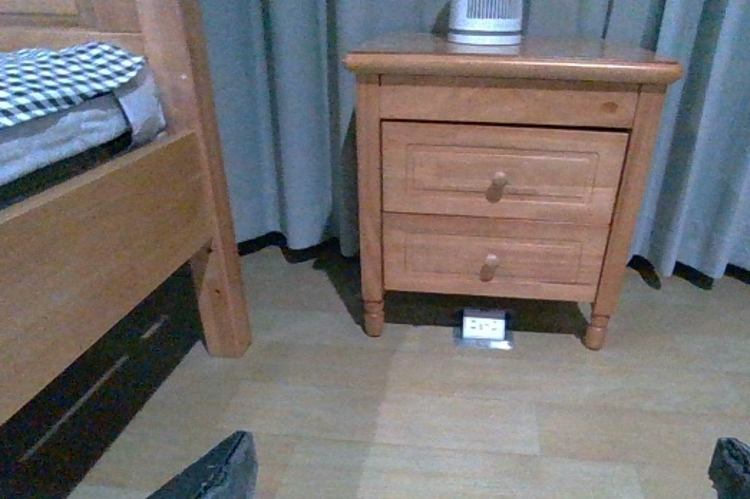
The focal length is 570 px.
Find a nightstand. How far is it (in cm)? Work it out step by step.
Pixel: (505, 155)
Edges: (358, 180), (640, 198)
Size in the image = √((640 - 358)² + (198 - 180)²) = 283 px
Actual size ≈ 44.1 cm
Distance from the camera = focal length × actual size / size in the image = 570 × 44.1 / 283 = 88.8 cm
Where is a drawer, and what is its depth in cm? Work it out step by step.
Pixel: (451, 169)
Edges: (384, 164), (619, 178)
Size in the image = √((619 - 384)² + (178 - 164)²) = 235 px
Actual size ≈ 36.5 cm
Distance from the camera = focal length × actual size / size in the image = 570 × 36.5 / 235 = 88.5 cm
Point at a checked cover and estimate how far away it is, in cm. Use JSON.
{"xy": [23, 85], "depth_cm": 57.4}
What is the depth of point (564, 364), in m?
1.028
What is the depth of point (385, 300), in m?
1.205
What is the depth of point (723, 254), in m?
1.221
